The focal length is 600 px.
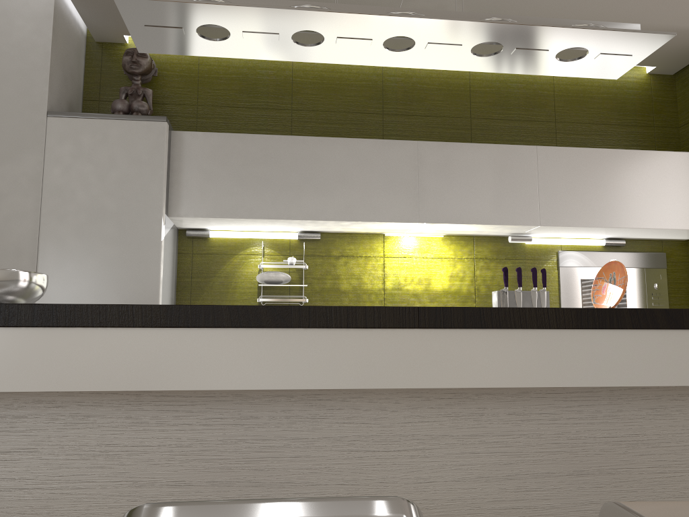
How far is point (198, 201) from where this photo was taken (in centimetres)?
290

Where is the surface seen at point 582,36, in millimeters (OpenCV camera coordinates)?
(737, -689, 1848)

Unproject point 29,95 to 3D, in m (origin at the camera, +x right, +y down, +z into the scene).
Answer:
(-1.44, -0.75, 2.74)

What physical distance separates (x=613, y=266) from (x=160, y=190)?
6.37 feet

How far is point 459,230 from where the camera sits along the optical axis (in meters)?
3.23

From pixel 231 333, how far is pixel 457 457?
71cm

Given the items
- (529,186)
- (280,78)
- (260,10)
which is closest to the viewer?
(260,10)

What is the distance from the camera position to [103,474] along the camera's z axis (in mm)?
1511

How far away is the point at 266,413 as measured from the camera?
5.18 ft

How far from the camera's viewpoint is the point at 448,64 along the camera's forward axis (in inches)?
80.4

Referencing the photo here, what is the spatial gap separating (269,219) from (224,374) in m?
1.63

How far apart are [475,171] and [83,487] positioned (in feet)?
7.61

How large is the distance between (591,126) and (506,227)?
98 centimetres

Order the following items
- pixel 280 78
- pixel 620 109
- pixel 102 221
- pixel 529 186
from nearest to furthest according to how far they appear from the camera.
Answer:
1. pixel 102 221
2. pixel 529 186
3. pixel 280 78
4. pixel 620 109

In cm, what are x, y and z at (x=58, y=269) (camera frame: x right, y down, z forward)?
(-128, 5, 266)

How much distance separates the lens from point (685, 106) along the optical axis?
359cm

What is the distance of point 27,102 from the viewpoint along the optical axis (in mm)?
2733

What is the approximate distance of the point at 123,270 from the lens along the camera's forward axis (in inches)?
106

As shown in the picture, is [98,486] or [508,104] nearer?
[98,486]

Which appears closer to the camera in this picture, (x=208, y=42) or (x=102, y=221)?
(x=208, y=42)

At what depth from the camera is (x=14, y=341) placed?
1334 millimetres

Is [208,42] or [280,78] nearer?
[208,42]

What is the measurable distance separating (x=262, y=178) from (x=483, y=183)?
44.6 inches
